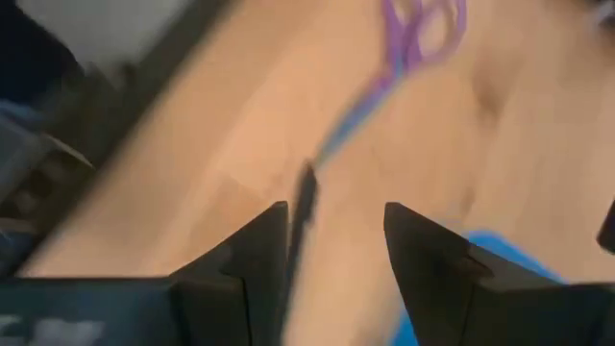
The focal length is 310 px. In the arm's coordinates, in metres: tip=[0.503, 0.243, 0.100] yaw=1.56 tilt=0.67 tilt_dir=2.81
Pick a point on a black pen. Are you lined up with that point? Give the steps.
Black pen: pixel (303, 208)
Spot straight below the gripper: (282, 241)
Gap right in the picture ≈ 0.014 m
Gap up in the picture ≈ 0.022 m
Picture right, in the arm's axes = (cos(yaw), sin(yaw)) = (cos(1.56), sin(1.56)) = (0.011, 1.000)
Picture up, in the arm's axes = (-sin(yaw), cos(yaw)) = (-1.000, 0.011)
Move = gap right * picture right + gap up * picture up = 0.014 * (0.011, 1.000) + 0.022 * (-1.000, 0.011) = (-0.022, 0.014) m
Target = tip + move = (0.503, 0.243) + (-0.022, 0.014) = (0.481, 0.257) m
Length of the move = sqrt((-0.022)^2 + 0.014^2) = 0.026 m
Lined up (within 0.02 m)? 0.026 >= 0.02, so no
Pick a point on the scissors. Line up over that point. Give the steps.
Scissors: pixel (408, 38)
Spot straight below the gripper: (282, 241)
Gap right in the picture ≈ 0.100 m
Gap up in the picture ≈ 0.166 m
Picture right, in the arm's axes = (cos(yaw), sin(yaw)) = (cos(1.56), sin(1.56)) = (0.011, 1.000)
Picture up, in the arm's axes = (-sin(yaw), cos(yaw)) = (-1.000, 0.011)
Move = gap right * picture right + gap up * picture up = 0.100 * (0.011, 1.000) + 0.166 * (-1.000, 0.011) = (-0.165, 0.102) m
Target = tip + move = (0.503, 0.243) + (-0.165, 0.102) = (0.338, 0.345) m
Length of the move = sqrt((-0.165)^2 + 0.102^2) = 0.194 m
Lined up already (within 0.02 m)? 0.194 >= 0.02, so no
